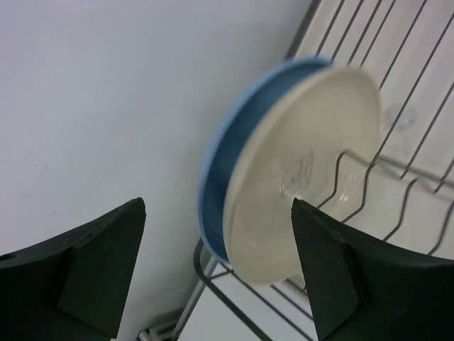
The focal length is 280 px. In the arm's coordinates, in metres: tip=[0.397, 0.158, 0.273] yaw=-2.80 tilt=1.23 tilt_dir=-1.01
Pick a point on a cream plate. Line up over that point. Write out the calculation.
Cream plate: pixel (305, 163)
Where the gripper would land: (325, 232)
Offset right in the image ≈ 0.019 m (as if seen from straight overhead; perspective puts the point's pixel left of the landing spot)
Offset up in the image ≈ 0.051 m
Image right, in the arm's axes = (cos(yaw), sin(yaw)) = (cos(-2.80), sin(-2.80)) = (-0.942, -0.335)
Image up, in the arm's axes = (-sin(yaw), cos(yaw)) = (0.335, -0.942)
Move = offset right * image right + offset up * image up = 0.019 * (-0.942, -0.335) + 0.051 * (0.335, -0.942) = (-0.001, -0.054) m
New position = tip + move = (0.397, 0.158) + (-0.001, -0.054) = (0.396, 0.104) m
Distance to move = sqrt((-0.001)^2 + (-0.054)^2) = 0.054 m
Lined up to begin with (within 0.02 m)? 0.054 >= 0.02, so no
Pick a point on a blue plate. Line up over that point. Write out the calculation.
Blue plate: pixel (225, 152)
Where the gripper would land: (325, 232)
Offset right in the image ≈ -0.013 m
Offset up in the image ≈ 0.042 m
Image right, in the arm's axes = (cos(yaw), sin(yaw)) = (cos(-2.80), sin(-2.80)) = (-0.942, -0.335)
Image up, in the arm's axes = (-sin(yaw), cos(yaw)) = (0.335, -0.942)
Move = offset right * image right + offset up * image up = -0.013 * (-0.942, -0.335) + 0.042 * (0.335, -0.942) = (0.026, -0.035) m
New position = tip + move = (0.397, 0.158) + (0.026, -0.035) = (0.423, 0.123) m
Distance to move = sqrt(0.026^2 + (-0.035)^2) = 0.044 m
Lined up to begin with (within 0.02 m)? 0.044 >= 0.02, so no
